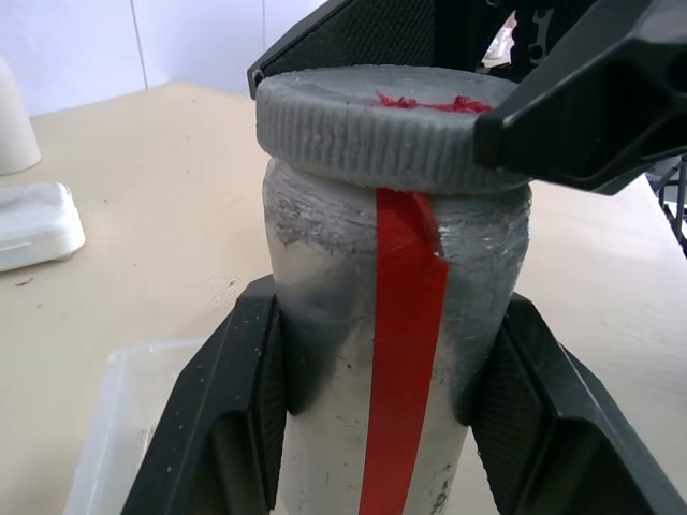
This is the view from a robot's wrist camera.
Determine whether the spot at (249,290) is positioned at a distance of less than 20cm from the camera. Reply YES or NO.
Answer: YES
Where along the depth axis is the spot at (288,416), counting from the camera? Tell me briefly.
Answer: Roughly 8.4cm from the viewpoint.
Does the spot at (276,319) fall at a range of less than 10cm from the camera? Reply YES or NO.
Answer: YES
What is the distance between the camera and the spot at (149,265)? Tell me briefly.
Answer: Maybe 31.6cm.
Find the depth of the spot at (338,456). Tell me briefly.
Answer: 7.7cm or so.
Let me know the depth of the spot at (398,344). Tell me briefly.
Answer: Looks like 6.2cm.
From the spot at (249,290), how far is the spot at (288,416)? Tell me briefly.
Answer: Around 2.7cm.
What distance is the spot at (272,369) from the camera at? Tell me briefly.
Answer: It's 6.9cm away.
